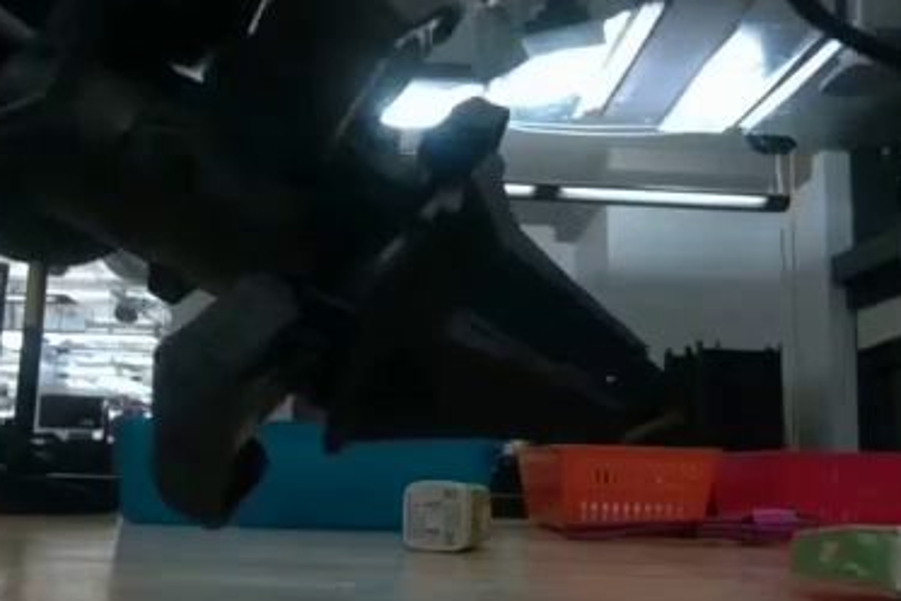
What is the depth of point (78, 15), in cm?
24.7
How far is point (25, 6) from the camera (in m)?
0.25
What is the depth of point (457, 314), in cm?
20.9
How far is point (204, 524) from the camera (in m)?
0.18
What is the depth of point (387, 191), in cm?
24.6
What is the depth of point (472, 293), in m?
0.25
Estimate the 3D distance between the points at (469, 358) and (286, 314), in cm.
5.7
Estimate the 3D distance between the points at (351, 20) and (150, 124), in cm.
7.6
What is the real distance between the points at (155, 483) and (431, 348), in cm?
7.6
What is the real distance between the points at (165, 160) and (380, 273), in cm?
7.5
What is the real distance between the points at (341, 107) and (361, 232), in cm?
4.1
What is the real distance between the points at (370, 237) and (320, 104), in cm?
4.7
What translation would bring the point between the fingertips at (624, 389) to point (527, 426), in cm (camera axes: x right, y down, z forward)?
-2.9, 1.0, -0.9
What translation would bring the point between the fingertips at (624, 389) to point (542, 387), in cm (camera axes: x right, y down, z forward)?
-2.7, 0.0, -1.9
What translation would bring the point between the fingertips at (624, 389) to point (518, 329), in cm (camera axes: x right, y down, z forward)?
-2.7, -1.9, 2.5
